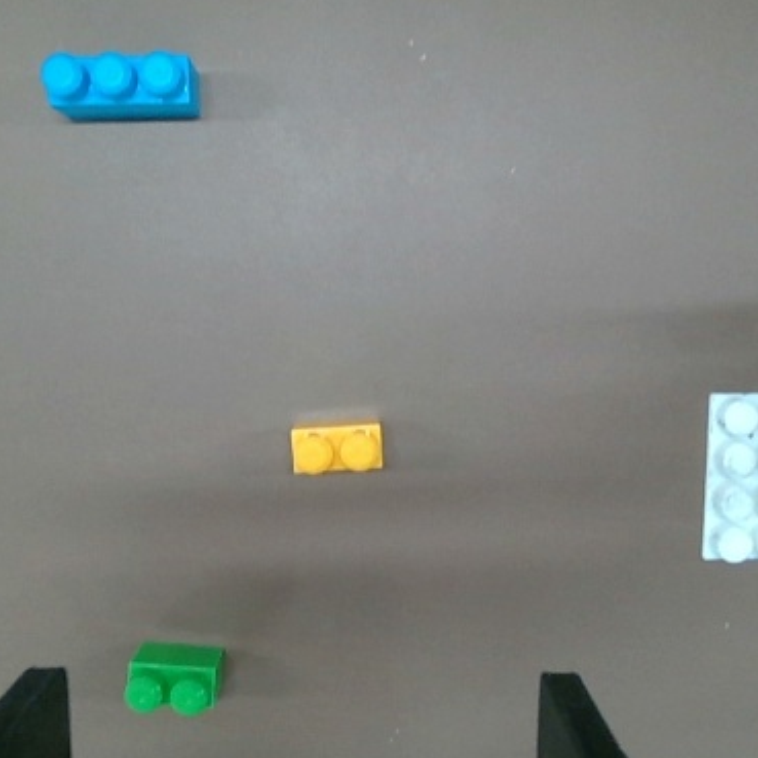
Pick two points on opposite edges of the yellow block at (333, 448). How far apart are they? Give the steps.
Actual span ~ 6.0 cm
Endpoints: (292, 451), (380, 445)
Apparent span = sqrt((380 - 292)**2 + (451 - 445)**2) = 88 px
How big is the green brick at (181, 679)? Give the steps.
Actual span ~ 6.7 cm
Endpoints: (127, 675), (221, 683)
Apparent span = sqrt((221 - 127)**2 + (683 - 675)**2) = 94 px
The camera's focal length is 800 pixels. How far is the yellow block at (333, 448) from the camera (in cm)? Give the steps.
Depth = focal length * actual span / apparent span = 800 * 6.0 / 88 = 54.5 cm
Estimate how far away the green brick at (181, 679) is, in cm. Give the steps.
Depth = focal length * actual span / apparent span = 800 * 6.7 / 94 = 57.0 cm
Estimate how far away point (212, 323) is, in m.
0.579
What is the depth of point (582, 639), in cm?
60.9
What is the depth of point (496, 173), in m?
0.571
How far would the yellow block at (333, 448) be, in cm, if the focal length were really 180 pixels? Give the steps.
Depth = focal length * actual span / apparent span = 180 * 6.0 / 88 = 12.3 cm
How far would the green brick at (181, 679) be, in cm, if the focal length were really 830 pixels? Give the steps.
Depth = focal length * actual span / apparent span = 830 * 6.7 / 94 = 59.2 cm
